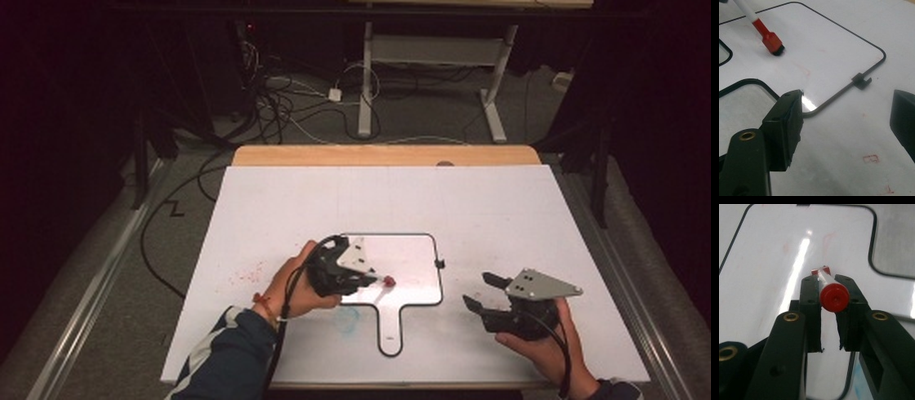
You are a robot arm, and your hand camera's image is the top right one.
Prompt: How far is the surface at [892, 163] from me, looking through this camera (inches)?
Response: 6.0

Prompt: I'm trying to figure out if the surface at [873, 147] or the red-capped marker @ [764, 32] is closer to the camera. Which?
Response: surface at [873, 147]

Prompt: nearer the camera? the small clip @ [860, 81] or the paddle-shaped whiteboard @ [803, 49]
Response: small clip

Prompt: What's the camera's distance to the surface at [819, 185] (inches)?
Response: 5.5

